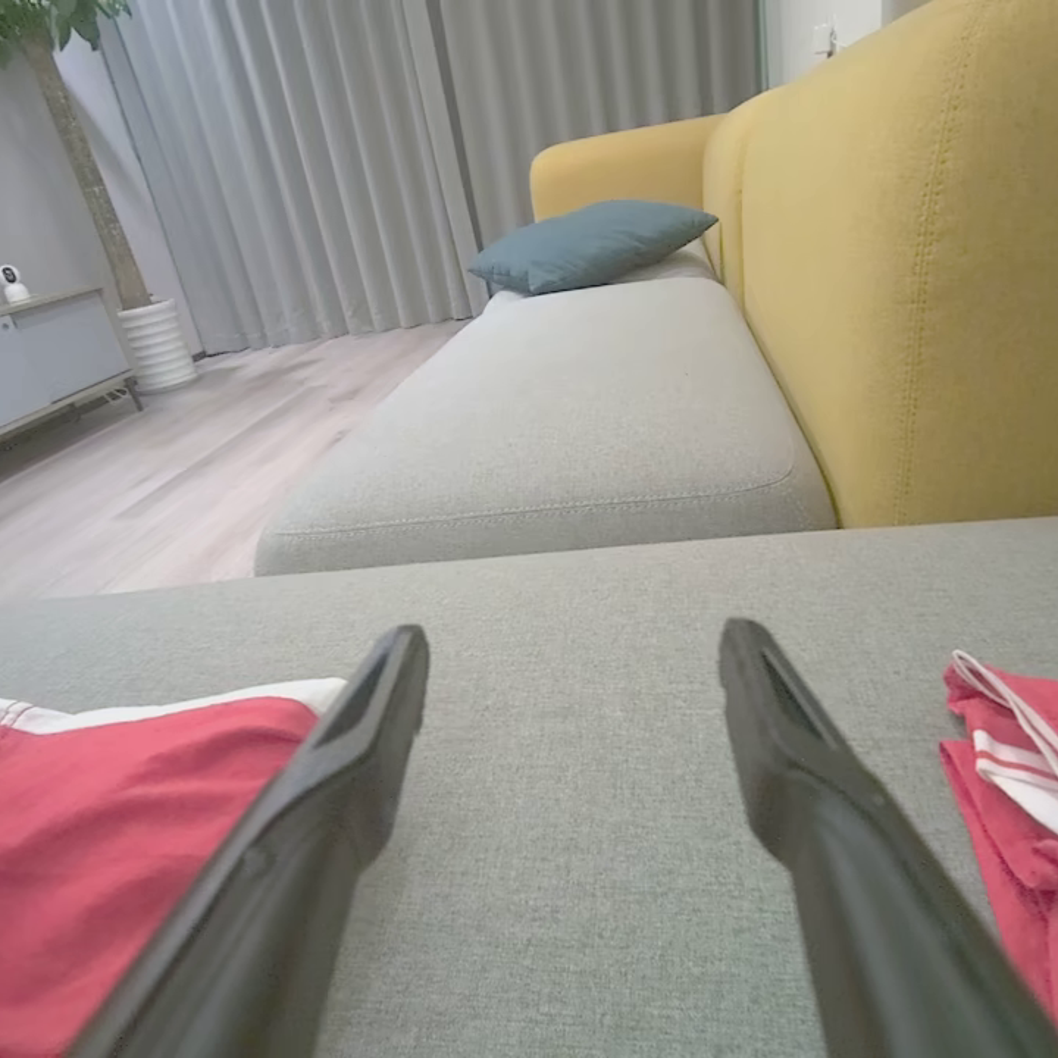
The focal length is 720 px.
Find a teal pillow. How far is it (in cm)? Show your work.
Location: (603, 240)
Endpoints: (487, 281), (699, 210)
Apparent span = sqrt((699 - 487)^2 + (281 - 210)^2) = 224 px
Physical span ≈ 52.6 cm
Depth = focal length * physical span / apparent span = 720 * 52.6 / 224 = 169.1 cm
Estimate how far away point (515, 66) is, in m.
3.178
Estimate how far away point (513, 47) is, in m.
3.141
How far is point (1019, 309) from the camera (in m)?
0.460
